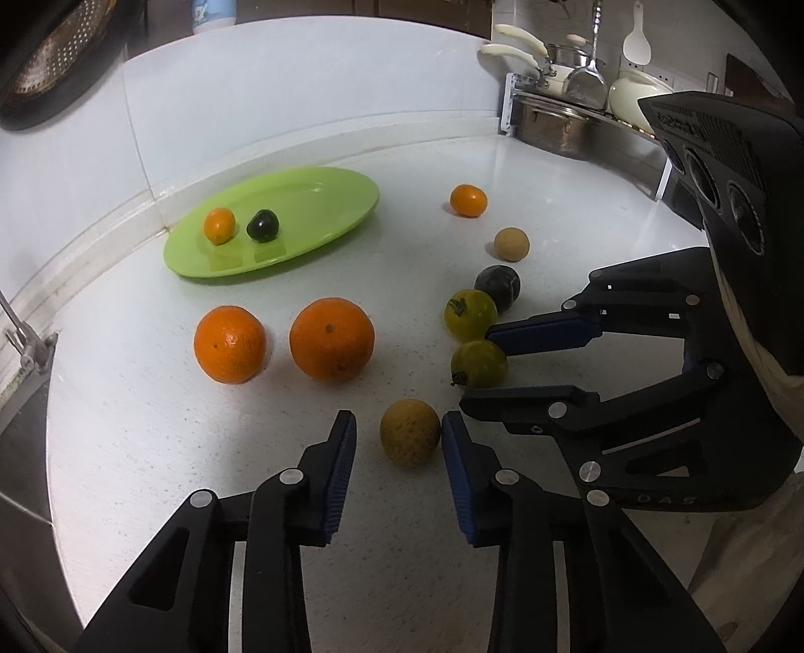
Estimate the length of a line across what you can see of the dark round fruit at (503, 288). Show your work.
Physical size ≈ 2.6 cm
Edge pixels: (484, 269), (515, 300)
Size in the image = √((515 − 484)² + (300 − 269)²) = 44 px
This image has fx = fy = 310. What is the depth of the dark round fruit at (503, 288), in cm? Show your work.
Depth = focal length × physical size ÷ size in the image = 310 × 2.6 ÷ 44 = 18.3 cm
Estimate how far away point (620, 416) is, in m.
0.08
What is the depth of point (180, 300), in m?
0.20
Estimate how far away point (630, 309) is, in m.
0.10
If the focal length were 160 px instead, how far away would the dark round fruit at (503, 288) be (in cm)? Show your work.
Depth = focal length × physical size ÷ size in the image = 160 × 2.6 ÷ 44 = 9.5 cm
